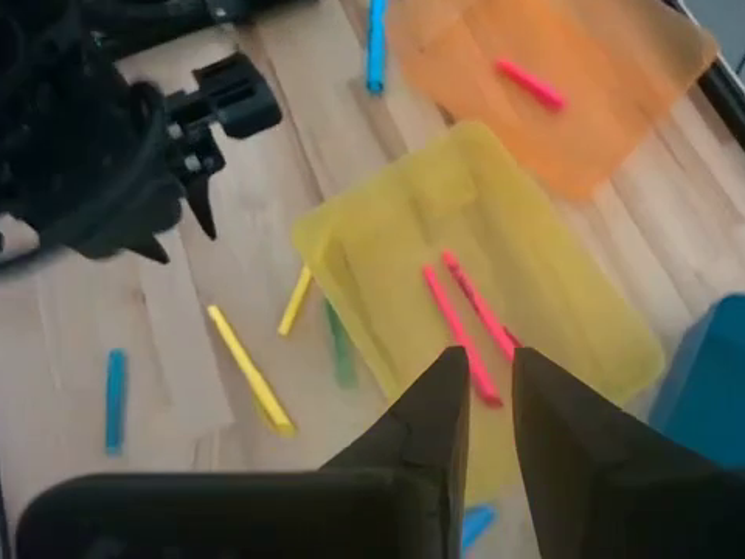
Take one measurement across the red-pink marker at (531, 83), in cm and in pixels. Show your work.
True span ≈ 7.9 cm
Opposite edges: (501, 59), (560, 106)
Apparent span = sqrt((560 - 501)^2 + (106 - 59)^2) = 75 px
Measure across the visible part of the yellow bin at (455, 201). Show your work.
True span ≈ 20.1 cm
Opposite edges: (376, 374), (569, 233)
Apparent span = sqrt((569 - 376)^2 + (374 - 233)^2) = 239 px
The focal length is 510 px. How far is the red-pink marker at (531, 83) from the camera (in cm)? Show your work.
Distance = focal length * true span / apparent span = 510 * 7.9 / 75 = 53.7 cm
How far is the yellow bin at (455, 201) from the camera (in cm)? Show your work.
Distance = focal length * true span / apparent span = 510 * 20.1 / 239 = 42.9 cm
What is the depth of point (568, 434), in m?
0.069
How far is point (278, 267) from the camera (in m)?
0.462
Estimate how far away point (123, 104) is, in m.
0.229
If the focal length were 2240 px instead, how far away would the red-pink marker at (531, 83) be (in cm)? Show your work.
Distance = focal length * true span / apparent span = 2240 * 7.9 / 75 = 235.9 cm
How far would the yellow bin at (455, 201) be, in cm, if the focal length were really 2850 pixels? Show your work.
Distance = focal length * true span / apparent span = 2850 * 20.1 / 239 = 239.7 cm
